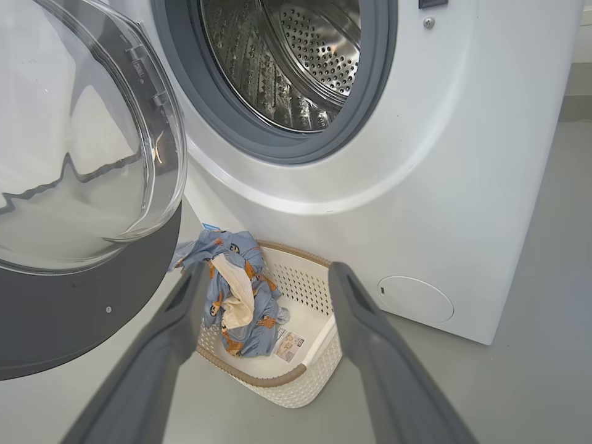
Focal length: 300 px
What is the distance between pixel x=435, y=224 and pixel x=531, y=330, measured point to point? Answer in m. 0.279 metres
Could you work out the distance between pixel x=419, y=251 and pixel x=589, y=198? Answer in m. 0.493 metres
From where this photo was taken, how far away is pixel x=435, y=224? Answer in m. 0.368 metres
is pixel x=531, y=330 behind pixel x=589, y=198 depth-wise no
